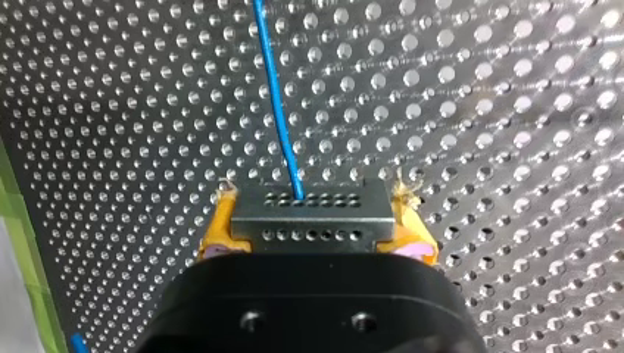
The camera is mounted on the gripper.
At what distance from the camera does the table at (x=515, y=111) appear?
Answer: The estimated depth of the table at (x=515, y=111) from the camera is 249mm.
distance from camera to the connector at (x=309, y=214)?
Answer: The camera's distance to the connector at (x=309, y=214) comes out to 119mm.
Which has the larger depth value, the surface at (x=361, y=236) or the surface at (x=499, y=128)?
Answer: Of the pair the surface at (x=361, y=236) and the surface at (x=499, y=128), the one farther out is the surface at (x=499, y=128).
